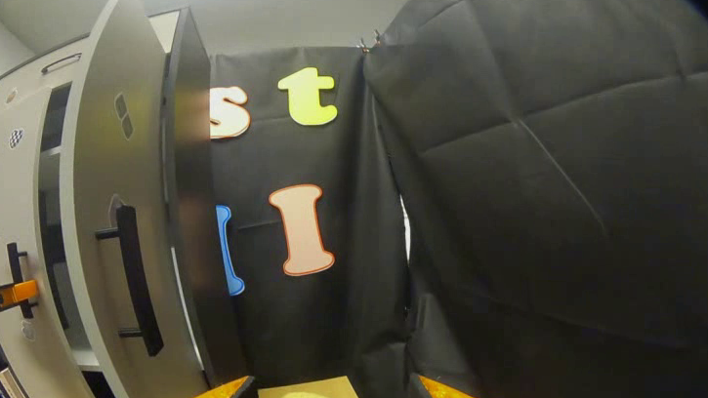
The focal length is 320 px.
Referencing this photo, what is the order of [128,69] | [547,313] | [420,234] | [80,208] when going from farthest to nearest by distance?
[420,234] > [547,313] > [128,69] > [80,208]

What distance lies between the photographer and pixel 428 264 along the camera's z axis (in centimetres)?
89.1

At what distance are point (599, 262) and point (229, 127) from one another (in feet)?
3.49

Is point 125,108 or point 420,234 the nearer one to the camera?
point 125,108

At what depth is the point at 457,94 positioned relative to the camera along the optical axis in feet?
2.03

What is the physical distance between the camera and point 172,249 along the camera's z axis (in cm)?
40.2

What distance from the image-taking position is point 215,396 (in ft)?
0.33

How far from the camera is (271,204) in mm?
967

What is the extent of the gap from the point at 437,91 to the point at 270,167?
58.5 cm

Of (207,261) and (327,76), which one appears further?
(327,76)

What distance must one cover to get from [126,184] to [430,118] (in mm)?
658

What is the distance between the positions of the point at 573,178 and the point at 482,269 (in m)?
0.32

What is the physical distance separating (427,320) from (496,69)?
0.80m

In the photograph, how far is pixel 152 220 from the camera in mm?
344

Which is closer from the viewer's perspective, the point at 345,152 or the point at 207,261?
the point at 207,261

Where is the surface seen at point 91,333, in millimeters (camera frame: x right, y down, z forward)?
(-197, 103, 151)

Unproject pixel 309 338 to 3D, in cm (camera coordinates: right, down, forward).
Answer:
(-14.3, 50.9, 90.8)

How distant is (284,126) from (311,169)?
0.656 ft

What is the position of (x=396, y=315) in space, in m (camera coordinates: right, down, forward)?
(0.147, 0.430, 0.957)

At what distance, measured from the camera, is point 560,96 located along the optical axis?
0.37 m

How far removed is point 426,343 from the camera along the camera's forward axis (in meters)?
0.86

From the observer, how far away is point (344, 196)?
104.1 cm

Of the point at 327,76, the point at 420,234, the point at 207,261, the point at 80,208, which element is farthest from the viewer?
the point at 327,76
